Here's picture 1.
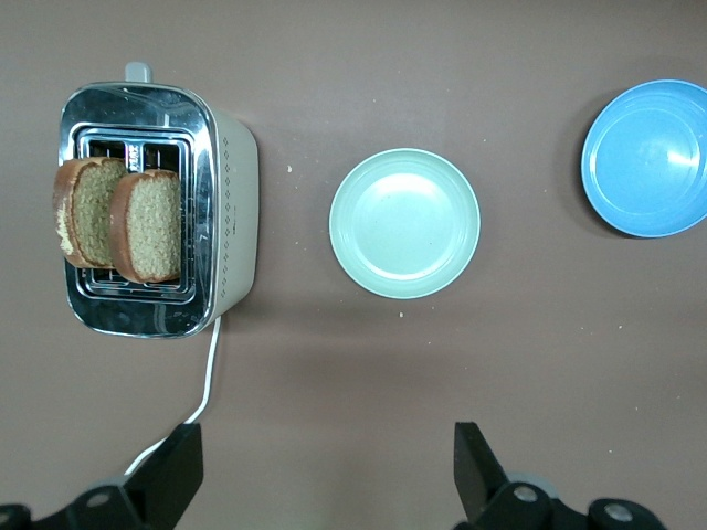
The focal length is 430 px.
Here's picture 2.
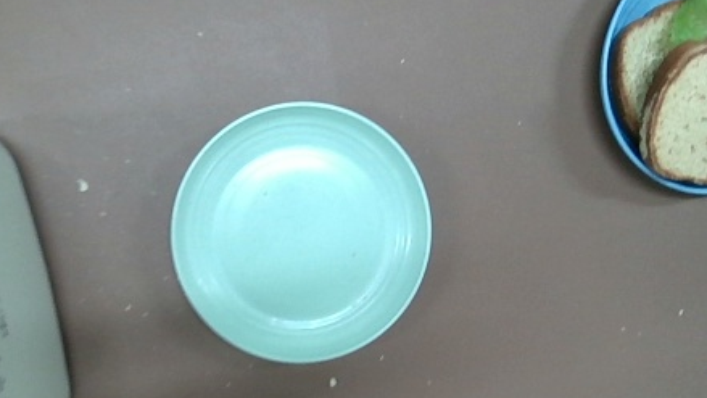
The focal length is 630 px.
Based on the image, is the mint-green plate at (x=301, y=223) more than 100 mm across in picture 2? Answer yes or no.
Yes.

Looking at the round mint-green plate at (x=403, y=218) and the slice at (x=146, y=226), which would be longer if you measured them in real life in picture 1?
round mint-green plate

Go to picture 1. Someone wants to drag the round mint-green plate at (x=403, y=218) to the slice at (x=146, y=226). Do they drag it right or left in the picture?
left

